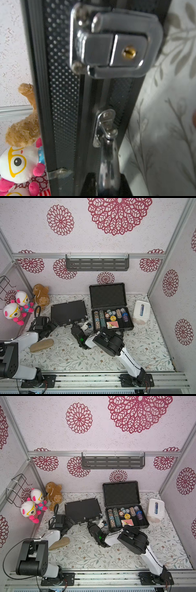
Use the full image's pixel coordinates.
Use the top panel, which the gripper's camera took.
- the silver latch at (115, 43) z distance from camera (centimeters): 6
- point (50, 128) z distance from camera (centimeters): 10
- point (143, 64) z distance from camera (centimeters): 7
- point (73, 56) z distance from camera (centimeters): 7
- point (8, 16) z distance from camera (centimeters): 38
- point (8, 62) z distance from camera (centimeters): 47
